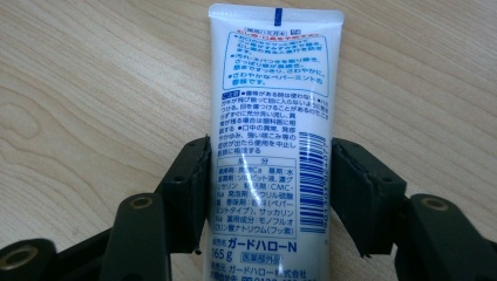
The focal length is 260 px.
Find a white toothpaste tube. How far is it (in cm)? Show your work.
Pixel: (277, 43)
Edges: (212, 142), (329, 144)
Size in pixels = √((329 − 212)² + (144 − 142)²) = 117 px
Actual size ≈ 3.9 cm
Depth = focal length × actual size ÷ size in pixels = 260 × 3.9 ÷ 117 = 8.7 cm
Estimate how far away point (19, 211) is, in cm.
11.0
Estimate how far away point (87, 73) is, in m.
0.122
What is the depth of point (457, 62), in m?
0.118
